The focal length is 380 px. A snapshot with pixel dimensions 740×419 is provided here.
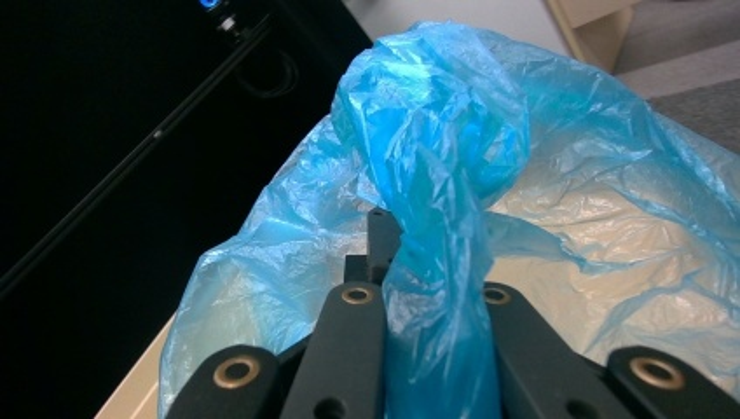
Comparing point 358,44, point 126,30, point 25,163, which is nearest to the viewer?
point 25,163

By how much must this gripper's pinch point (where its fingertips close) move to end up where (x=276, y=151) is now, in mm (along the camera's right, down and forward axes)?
(-383, -241, 1421)

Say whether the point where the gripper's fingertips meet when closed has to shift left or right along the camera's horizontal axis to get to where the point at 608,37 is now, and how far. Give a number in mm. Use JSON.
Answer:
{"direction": "right", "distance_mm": 952}

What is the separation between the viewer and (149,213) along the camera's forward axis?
1.232 m

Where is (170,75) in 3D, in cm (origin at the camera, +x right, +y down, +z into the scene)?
(-67.1, -44.8, 127.1)

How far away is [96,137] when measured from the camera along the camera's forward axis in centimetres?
113.7

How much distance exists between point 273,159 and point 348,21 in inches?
24.87

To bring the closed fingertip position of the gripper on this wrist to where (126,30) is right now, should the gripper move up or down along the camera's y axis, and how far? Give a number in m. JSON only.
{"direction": "up", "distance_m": 0.567}

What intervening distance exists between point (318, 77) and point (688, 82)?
52.33 inches

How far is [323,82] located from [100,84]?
2.653 feet

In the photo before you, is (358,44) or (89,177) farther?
(358,44)

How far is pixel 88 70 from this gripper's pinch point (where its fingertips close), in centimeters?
137.9

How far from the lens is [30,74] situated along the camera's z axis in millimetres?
1033

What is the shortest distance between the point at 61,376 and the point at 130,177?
611mm

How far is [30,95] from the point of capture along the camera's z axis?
3.394ft

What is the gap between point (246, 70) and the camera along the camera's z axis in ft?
4.777

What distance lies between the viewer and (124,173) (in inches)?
46.46

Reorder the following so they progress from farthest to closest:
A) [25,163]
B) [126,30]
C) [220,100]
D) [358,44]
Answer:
[358,44], [220,100], [126,30], [25,163]

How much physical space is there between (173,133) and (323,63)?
2.145 feet

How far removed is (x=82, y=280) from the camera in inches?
44.13

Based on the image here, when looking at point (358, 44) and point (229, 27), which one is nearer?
point (229, 27)

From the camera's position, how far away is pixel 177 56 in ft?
4.209

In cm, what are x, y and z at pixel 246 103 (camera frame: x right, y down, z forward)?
(-46.9, -40.3, 145.2)

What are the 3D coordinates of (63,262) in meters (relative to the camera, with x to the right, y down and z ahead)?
(-0.885, 0.156, 1.090)

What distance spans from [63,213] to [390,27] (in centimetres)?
138.2

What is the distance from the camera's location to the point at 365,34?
5.097 ft

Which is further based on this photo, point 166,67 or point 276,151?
point 276,151
